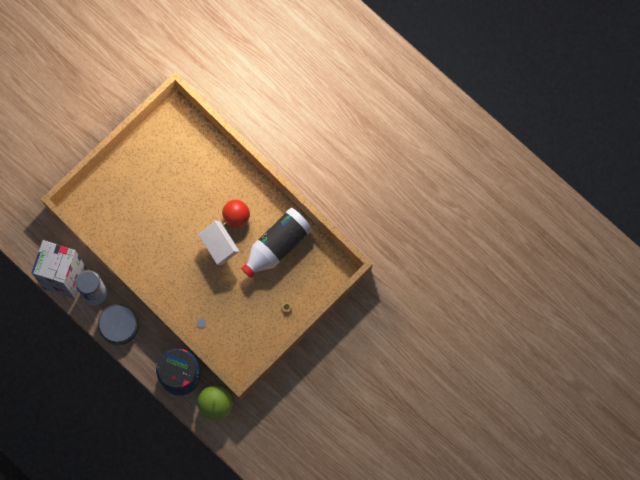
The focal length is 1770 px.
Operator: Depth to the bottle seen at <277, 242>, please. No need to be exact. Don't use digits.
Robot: Twelve feet.
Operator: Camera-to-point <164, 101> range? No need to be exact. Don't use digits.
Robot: Thirteen feet.
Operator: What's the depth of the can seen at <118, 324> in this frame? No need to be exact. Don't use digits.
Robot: Twelve feet.
